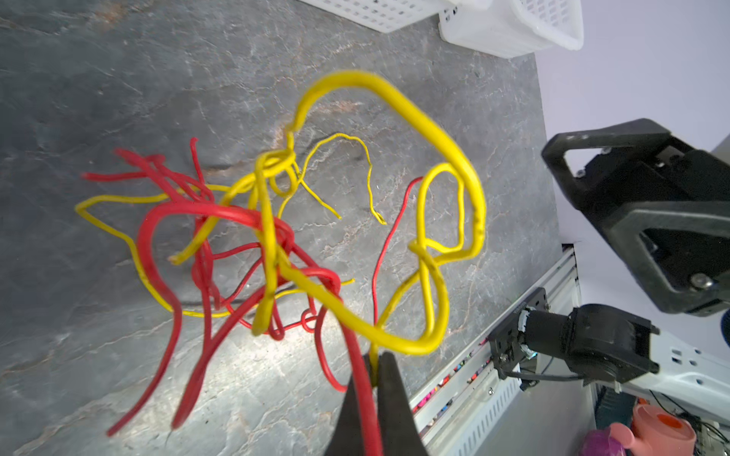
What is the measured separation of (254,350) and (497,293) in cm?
35.5

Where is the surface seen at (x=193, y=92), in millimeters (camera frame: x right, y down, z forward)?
(-123, -86, 178)

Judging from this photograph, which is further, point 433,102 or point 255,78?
point 433,102

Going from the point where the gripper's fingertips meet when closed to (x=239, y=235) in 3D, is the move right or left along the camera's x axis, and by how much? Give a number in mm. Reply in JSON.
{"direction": "left", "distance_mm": 96}

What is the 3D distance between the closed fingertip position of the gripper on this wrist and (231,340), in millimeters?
136

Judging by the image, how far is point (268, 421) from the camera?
0.641 ft

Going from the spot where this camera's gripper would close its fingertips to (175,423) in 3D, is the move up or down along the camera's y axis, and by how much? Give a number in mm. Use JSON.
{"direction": "down", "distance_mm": 59}

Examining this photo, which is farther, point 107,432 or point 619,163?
point 619,163

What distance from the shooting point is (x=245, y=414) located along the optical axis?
0.19 meters

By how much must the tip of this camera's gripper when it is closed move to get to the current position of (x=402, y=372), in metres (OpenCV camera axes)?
(0.036, 0.099, 0.184)

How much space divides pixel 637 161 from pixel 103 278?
0.34 meters

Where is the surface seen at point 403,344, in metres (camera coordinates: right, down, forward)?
(0.010, 0.035, 0.080)

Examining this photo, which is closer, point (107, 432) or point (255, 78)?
point (107, 432)

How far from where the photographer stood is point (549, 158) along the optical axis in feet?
0.54

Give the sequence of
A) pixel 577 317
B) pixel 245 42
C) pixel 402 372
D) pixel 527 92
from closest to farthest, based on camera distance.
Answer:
pixel 245 42 → pixel 402 372 → pixel 577 317 → pixel 527 92

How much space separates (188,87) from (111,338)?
154 mm

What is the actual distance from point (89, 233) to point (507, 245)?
48.3 cm

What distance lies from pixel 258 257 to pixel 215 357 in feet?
0.23

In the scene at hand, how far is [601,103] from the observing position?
1.702ft

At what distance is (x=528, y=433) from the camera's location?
438 millimetres

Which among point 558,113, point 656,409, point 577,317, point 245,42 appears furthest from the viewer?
point 656,409

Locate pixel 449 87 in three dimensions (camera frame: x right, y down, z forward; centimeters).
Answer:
(11.0, -17.8, 35.7)

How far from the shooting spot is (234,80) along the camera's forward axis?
194 mm

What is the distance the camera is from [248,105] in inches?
7.85

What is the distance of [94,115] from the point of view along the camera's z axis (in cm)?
14.9

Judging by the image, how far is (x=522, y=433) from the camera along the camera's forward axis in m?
0.42

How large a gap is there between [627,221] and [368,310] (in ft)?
0.66
